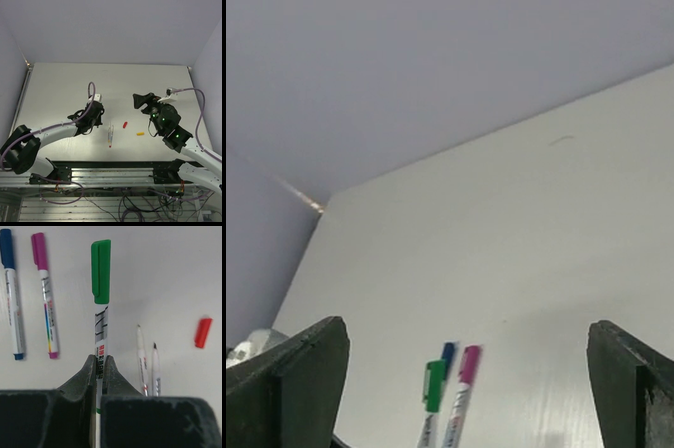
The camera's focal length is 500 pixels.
(1) If the end effector travels 0.06 meters straight along where it's pointed, does it stop short of the magenta-capped pen @ (458, 413)?
Solution: yes
(2) how much left or right till im lined up with the magenta-capped pen @ (458, 413)
In meters, please.
Solution: left 0.026 meters
